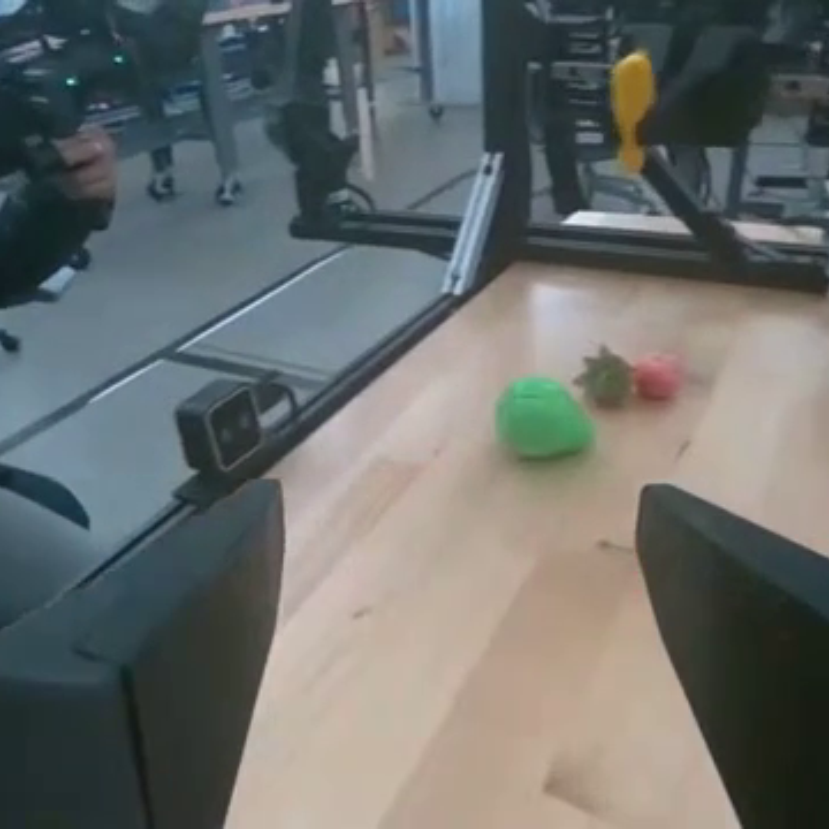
- Which side of the pink ball at [657, 369] would you tap to send it away from the middle of the picture, left or right?
- Left
- Making a collage where they overlap and the real depth order is kept, which of the pink ball at [657, 369] or the yellow toy banana at [632, 79] goes behind?
- The pink ball
- Pulled directly away from the camera, would the yellow toy banana at [632, 79] lead the way ahead of the pink ball at [657, 369]?
- No
- After exchanging the two side halves of this picture, would the right half contain the yellow toy banana at [632, 79]?
- No
